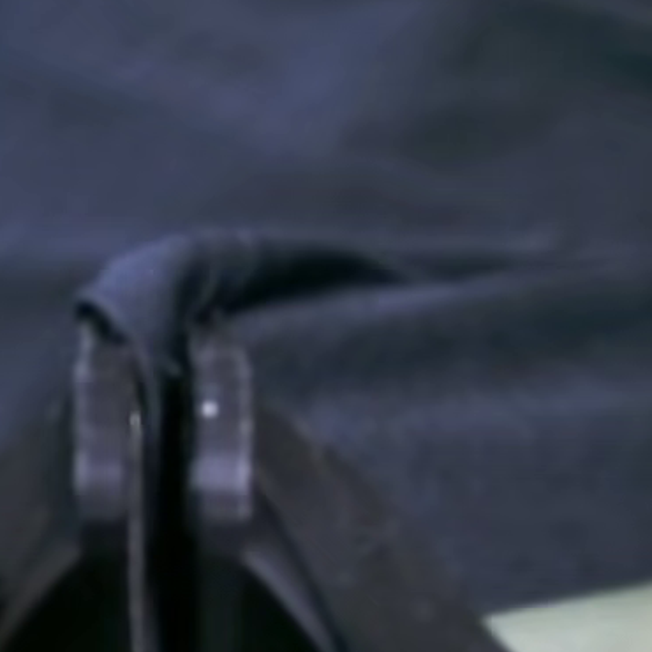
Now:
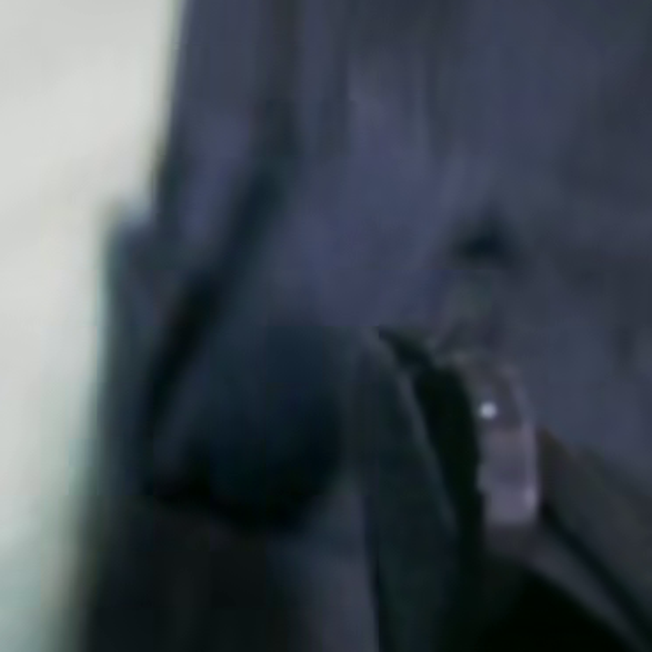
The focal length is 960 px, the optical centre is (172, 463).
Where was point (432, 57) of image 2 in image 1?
out of view
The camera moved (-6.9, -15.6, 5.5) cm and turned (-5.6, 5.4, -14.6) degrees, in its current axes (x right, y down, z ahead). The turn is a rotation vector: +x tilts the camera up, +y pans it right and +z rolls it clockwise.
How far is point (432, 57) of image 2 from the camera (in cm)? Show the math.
Match in image 1: out of view, so can't triangulate
Depth by eye ≈ 15.8 cm
